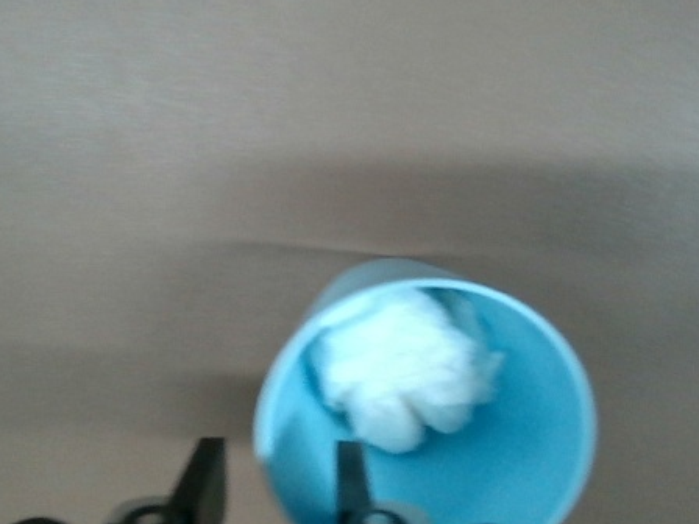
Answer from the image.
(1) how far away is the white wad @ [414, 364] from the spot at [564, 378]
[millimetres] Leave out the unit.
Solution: 44
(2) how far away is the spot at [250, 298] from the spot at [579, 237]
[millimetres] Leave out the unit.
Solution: 118
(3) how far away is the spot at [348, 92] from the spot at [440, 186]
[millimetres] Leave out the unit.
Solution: 45
